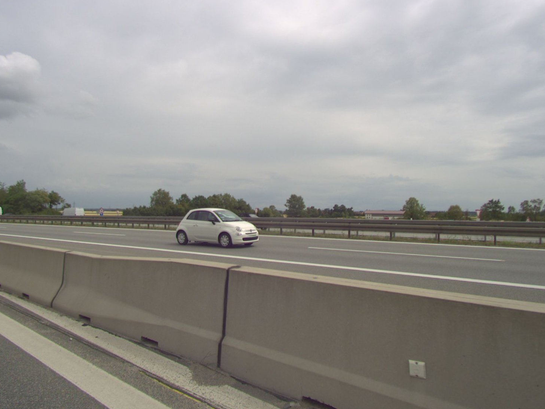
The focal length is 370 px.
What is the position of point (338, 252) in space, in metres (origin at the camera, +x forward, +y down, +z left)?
(12.91, 1.60, -2.23)

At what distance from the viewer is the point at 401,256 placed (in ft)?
38.1

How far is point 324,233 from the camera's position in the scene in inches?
871

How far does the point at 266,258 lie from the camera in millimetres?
11272

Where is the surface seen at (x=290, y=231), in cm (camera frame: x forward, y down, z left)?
(2365, 166, -112)

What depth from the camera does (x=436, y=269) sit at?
30.8 feet

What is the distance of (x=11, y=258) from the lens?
6.75 metres

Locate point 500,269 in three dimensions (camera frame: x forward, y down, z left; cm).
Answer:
(931, 149, -537)

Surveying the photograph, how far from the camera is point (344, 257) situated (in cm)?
1138

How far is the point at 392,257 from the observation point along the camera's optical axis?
11659 mm

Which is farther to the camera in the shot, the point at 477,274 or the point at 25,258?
the point at 477,274

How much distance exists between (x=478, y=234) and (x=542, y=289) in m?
9.12

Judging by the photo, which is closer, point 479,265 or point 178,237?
point 479,265

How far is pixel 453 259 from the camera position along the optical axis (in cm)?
1106

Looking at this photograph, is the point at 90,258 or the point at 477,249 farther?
the point at 477,249

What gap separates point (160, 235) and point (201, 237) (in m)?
2.20

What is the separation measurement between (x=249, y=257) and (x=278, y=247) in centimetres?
309

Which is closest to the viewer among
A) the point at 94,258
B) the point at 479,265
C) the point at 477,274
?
the point at 477,274

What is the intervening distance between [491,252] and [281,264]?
737cm

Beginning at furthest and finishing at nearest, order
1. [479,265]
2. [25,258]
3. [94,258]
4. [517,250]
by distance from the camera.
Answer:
1. [517,250]
2. [94,258]
3. [479,265]
4. [25,258]

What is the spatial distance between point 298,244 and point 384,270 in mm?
7288

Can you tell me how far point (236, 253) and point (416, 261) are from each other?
5.38 m

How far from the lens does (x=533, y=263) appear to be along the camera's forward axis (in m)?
10.3
